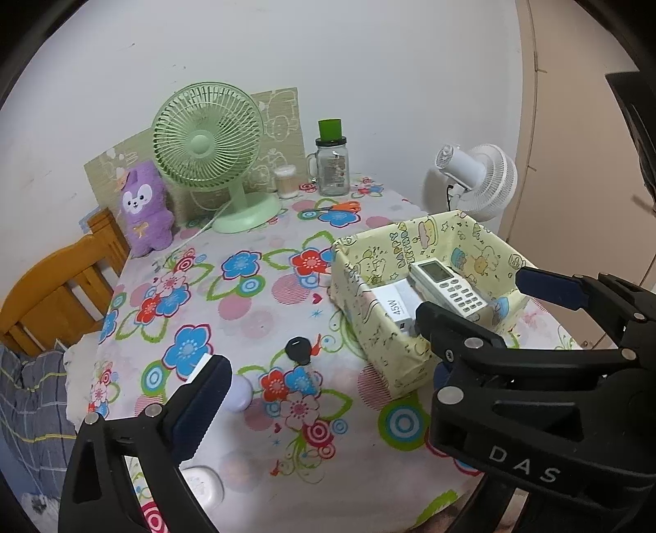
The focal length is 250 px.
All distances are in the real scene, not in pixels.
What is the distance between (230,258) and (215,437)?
316 mm

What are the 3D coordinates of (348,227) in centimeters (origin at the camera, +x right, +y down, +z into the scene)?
(3.4, -11.3, 47.3)

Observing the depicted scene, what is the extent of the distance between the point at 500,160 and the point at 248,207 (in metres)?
0.745

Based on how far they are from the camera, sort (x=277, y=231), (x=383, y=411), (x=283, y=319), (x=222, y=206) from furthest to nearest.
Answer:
(x=222, y=206), (x=277, y=231), (x=283, y=319), (x=383, y=411)

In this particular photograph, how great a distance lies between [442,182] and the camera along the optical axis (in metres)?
0.857

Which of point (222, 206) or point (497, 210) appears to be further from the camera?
point (497, 210)

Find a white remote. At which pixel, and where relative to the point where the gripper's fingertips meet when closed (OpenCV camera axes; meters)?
(449, 287), offset (0.143, -0.034, 0.149)

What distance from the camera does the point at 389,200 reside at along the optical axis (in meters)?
0.550

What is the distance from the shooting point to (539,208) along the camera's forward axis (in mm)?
842

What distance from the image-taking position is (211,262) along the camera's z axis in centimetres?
43.5

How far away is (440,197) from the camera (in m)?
0.904

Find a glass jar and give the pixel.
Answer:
(332,164)

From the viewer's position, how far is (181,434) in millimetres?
64

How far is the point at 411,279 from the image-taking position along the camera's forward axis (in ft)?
1.116

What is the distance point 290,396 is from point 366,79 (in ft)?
2.501

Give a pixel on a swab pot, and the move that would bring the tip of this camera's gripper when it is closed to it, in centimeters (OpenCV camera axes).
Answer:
(286,181), offset (-10.9, -29.4, 44.5)

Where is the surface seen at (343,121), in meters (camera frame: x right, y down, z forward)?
(0.035, -0.459, 0.595)

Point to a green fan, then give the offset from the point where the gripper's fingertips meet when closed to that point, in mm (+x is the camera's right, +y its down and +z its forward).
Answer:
[209,144], offset (-200, -271, 204)

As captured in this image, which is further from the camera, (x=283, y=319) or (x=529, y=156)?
(x=529, y=156)

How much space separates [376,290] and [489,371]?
0.237m

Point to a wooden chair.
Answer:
(53, 287)

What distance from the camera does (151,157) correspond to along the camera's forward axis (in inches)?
17.40

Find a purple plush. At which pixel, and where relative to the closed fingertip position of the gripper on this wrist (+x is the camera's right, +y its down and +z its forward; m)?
(144, 205), offset (-0.424, -0.219, 0.305)
